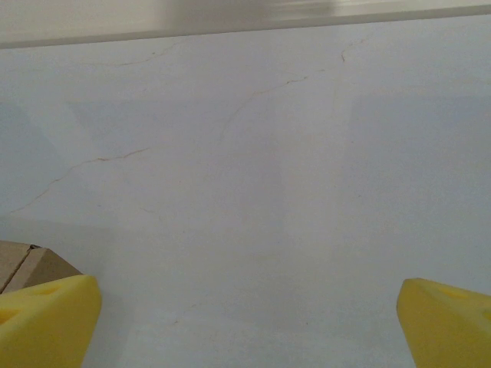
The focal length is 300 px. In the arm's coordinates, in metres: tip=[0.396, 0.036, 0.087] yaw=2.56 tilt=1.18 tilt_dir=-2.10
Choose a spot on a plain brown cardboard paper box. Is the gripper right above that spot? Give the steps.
Plain brown cardboard paper box: at (28, 264)
Spot straight below the gripper: (268, 347)
Offset right in the picture ≈ -0.110 m
Offset up in the picture ≈ 0.027 m
Picture right, in the arm's axes = (cos(yaw), sin(yaw)) = (cos(2.56), sin(2.56)) = (-0.836, 0.549)
Picture up, in the arm's axes = (-sin(yaw), cos(yaw)) = (-0.549, -0.836)
Move = offset right × picture right + offset up × picture up = -0.110 × (-0.836, 0.549) + 0.027 × (-0.549, -0.836) = (0.077, -0.083) m
Goal = tip + move = (0.396, 0.036) + (0.077, -0.083) = (0.473, -0.047) m
Length of the move = √(0.077² + (-0.083)²) = 0.113 m
Lined up (within 0.02 m)? 0.113 ≥ 0.02, so no
